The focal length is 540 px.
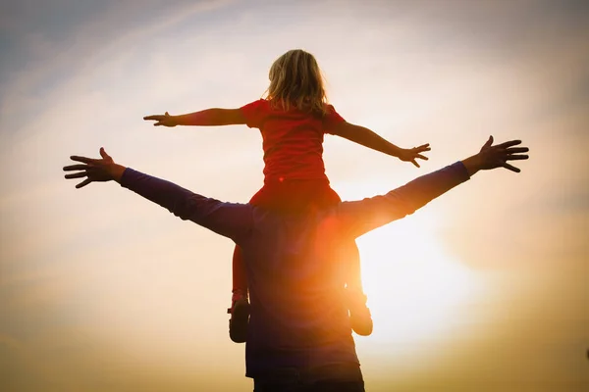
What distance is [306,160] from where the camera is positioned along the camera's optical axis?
13.2 ft

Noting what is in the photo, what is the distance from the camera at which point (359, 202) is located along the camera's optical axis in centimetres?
346

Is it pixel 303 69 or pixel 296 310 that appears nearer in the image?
pixel 296 310

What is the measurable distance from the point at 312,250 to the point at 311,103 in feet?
5.08

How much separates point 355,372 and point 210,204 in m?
1.36

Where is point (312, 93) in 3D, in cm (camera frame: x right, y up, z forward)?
(15, 87, 456)

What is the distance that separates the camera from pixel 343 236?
3.45 m

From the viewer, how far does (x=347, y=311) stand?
3.45 meters

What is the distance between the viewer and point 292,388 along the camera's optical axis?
310cm

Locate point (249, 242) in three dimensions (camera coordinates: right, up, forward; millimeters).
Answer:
(-286, -299, 3465)

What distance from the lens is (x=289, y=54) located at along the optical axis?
488 centimetres

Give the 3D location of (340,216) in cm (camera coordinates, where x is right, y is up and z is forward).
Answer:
(29, -13, 344)

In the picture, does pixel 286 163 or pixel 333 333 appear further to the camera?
pixel 286 163

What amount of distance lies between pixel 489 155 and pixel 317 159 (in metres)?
1.23

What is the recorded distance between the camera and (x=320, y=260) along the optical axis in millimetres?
3361

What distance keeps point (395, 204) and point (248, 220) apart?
0.93 meters

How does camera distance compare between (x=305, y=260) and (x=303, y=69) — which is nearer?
(x=305, y=260)

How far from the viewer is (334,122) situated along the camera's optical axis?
15.3ft

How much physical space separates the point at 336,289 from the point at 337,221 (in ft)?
1.39

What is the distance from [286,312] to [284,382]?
406mm

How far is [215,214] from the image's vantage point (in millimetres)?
3389
